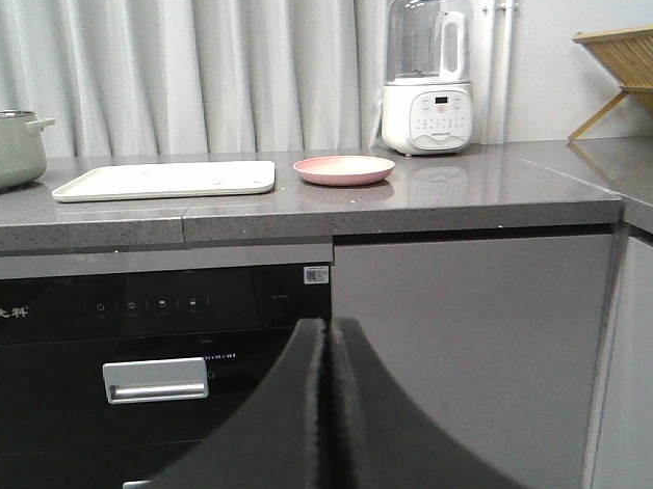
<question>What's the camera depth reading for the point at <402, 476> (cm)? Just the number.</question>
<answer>6.2</answer>
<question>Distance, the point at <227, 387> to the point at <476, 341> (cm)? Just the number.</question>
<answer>43.1</answer>
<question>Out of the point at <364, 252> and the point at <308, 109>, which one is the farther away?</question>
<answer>point at <308, 109></answer>
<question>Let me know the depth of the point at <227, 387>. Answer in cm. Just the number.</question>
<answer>88.5</answer>
